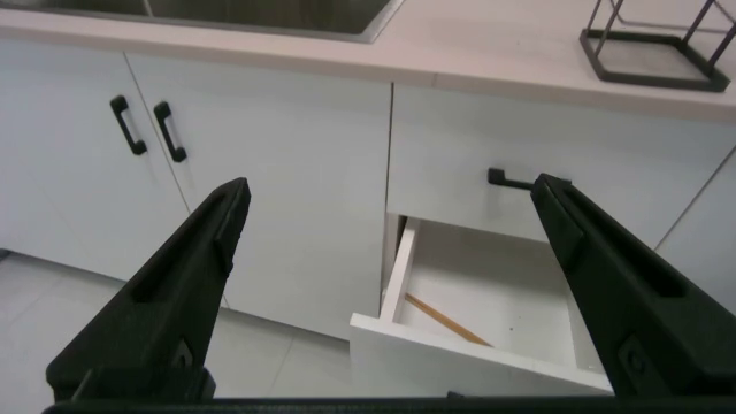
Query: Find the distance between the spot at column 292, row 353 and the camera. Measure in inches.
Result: about 37.2 in
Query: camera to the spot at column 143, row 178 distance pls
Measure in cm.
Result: about 69.7 cm
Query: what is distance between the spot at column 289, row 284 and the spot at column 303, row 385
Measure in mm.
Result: about 285 mm
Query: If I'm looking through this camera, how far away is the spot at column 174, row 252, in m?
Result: about 0.092 m
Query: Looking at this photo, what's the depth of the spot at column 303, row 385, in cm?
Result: about 89.5 cm
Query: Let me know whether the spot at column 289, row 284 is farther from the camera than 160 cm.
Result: nope
